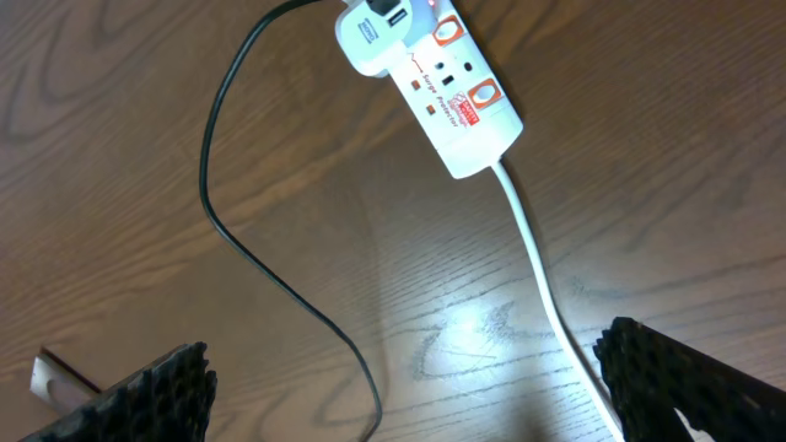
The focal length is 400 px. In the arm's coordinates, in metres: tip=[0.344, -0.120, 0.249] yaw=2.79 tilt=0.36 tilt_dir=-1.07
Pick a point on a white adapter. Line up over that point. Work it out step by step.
White adapter: pixel (405, 38)
Where the gripper would land: (473, 203)
Offset right in the picture ≈ -0.046 m
Offset up in the picture ≈ 0.120 m
Picture right, in the arm's axes = (cos(yaw), sin(yaw)) = (cos(2.79), sin(2.79)) = (-0.939, 0.344)
Picture up, in the arm's axes = (-sin(yaw), cos(yaw)) = (-0.344, -0.939)
Move = offset right × picture right + offset up × picture up = -0.046 × (-0.939, 0.344) + 0.120 × (-0.344, -0.939) = (0.002, -0.129) m
Target = tip + move = (0.344, -0.120) + (0.002, -0.129) = (0.346, -0.249) m
Distance to move = √(0.002² + (-0.129)²) = 0.129 m
Lined up to begin with (within 0.02 m)? 0.129 ≥ 0.02, so no
